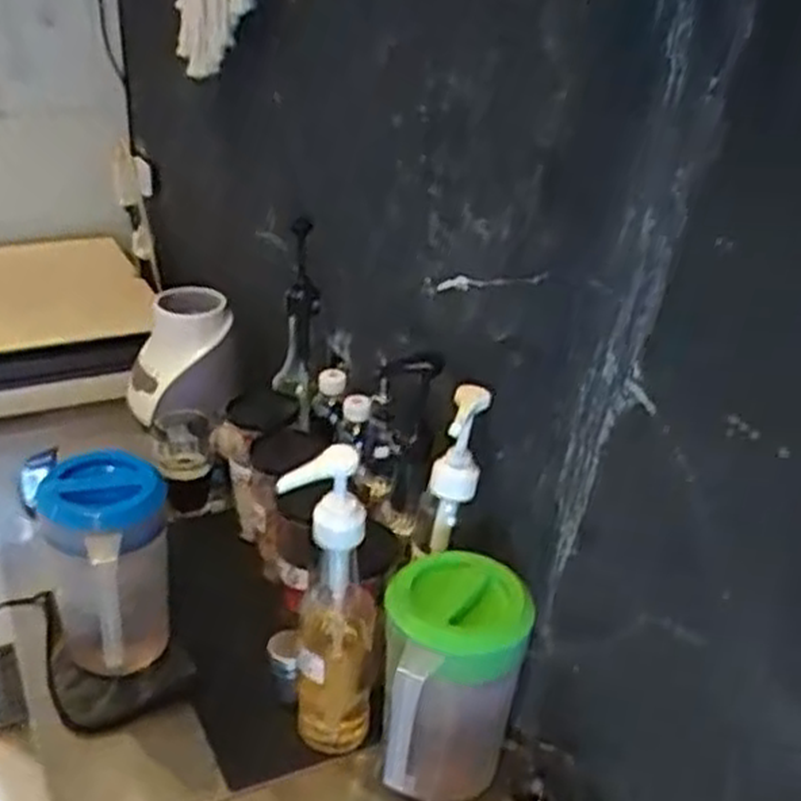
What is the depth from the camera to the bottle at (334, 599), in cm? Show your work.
Opposite edges: (318, 454), (345, 755)
Real size across the line of sight ≈ 28.4 cm
Size in pixels = √((345 - 318)² + (755 - 454)²) = 302 px
Focal length ≈ 900 px
Distance from the camera = focal length · real size / size in pixels = 900 · 28.4 / 302 = 84.6 cm
